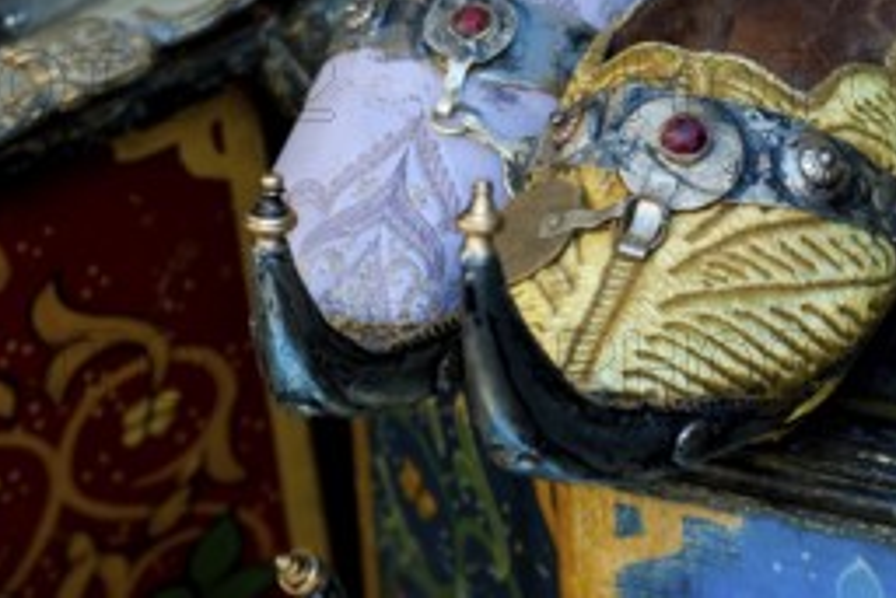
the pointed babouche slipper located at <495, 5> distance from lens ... 1.40 m.
